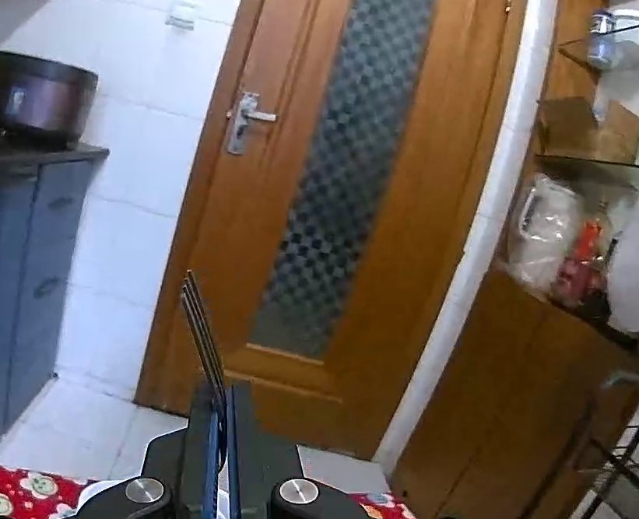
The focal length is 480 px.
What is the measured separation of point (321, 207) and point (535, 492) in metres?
1.036

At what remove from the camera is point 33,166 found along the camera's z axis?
33.63 inches

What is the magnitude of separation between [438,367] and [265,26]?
1.194 m

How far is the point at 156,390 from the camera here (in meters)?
1.475

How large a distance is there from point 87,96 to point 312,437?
1.290 m

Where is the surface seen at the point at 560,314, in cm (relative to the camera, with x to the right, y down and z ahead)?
(57.3, 12.3, 102.5)

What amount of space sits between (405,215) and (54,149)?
3.306 feet

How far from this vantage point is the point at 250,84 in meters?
1.295

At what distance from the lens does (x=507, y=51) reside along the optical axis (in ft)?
4.573

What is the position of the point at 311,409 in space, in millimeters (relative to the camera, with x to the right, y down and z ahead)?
(-16, 501, 1562)

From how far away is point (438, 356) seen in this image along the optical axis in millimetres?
1550

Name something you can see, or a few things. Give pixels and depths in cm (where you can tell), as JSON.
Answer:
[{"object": "wire rack", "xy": [625, 475]}, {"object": "metal fork", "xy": [201, 329]}, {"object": "cooker", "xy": [37, 98], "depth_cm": 95.1}, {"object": "wooden door", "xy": [346, 149], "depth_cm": 139.5}]

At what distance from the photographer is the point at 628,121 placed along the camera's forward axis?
103.4 centimetres

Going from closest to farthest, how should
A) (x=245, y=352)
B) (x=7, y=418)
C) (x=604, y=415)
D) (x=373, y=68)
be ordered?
(x=604, y=415) → (x=7, y=418) → (x=373, y=68) → (x=245, y=352)

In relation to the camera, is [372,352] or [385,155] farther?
[372,352]

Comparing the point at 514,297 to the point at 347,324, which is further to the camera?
the point at 347,324

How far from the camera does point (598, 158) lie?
3.444 ft

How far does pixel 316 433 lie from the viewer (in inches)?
62.57
